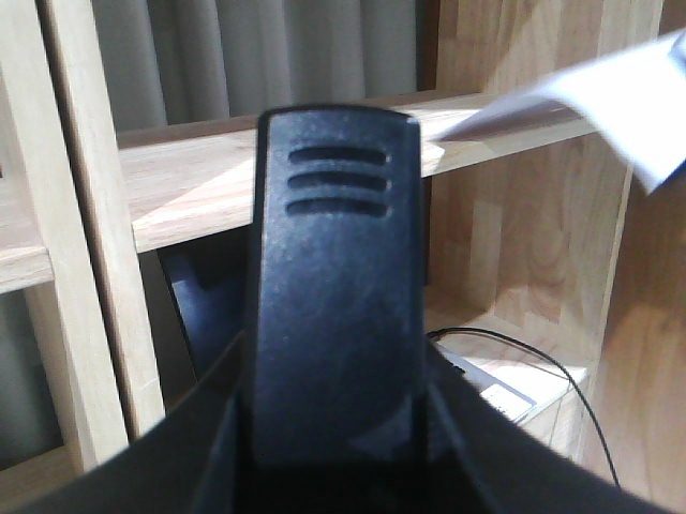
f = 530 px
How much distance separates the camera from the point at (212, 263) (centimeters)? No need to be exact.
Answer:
62 centimeters
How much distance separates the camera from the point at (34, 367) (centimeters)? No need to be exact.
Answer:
61 centimeters
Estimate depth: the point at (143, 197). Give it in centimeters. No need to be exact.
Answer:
32 centimeters
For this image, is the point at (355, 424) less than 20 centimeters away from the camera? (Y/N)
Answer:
Y
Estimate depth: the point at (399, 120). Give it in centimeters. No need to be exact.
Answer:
10 centimeters
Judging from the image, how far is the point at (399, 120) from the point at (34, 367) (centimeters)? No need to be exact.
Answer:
64 centimeters
